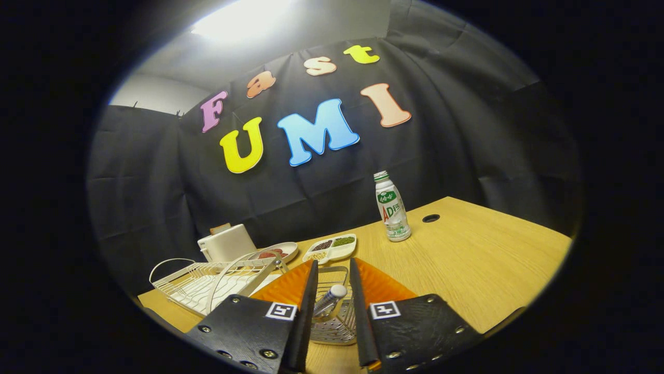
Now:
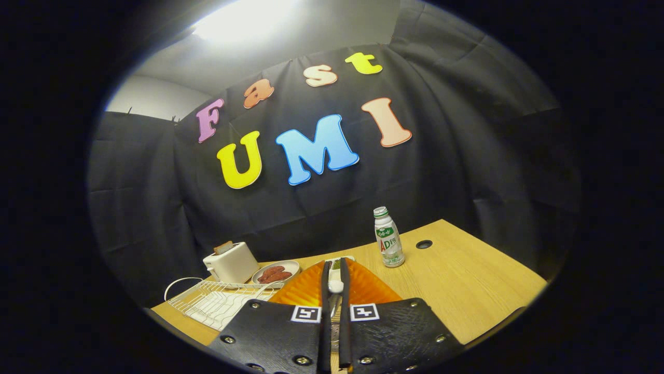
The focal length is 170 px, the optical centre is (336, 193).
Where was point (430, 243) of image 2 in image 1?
[438, 217]
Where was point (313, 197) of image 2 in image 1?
[314, 178]
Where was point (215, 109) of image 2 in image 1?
[218, 100]
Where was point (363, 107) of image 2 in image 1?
[362, 92]
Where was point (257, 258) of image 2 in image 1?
[256, 244]
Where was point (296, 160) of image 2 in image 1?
[297, 142]
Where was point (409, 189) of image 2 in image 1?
[412, 168]
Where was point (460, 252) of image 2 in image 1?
[472, 221]
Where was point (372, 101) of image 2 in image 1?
[371, 86]
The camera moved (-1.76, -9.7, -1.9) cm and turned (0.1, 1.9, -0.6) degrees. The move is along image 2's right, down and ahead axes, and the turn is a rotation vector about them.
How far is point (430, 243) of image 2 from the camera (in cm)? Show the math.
Same point in image 1: (438, 217)
Lens distortion: too large to triangulate
Depth: about 44.4 cm
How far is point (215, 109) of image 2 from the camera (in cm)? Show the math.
Same point in image 1: (218, 100)
Lens distortion: too large to triangulate
Depth: about 77.8 cm
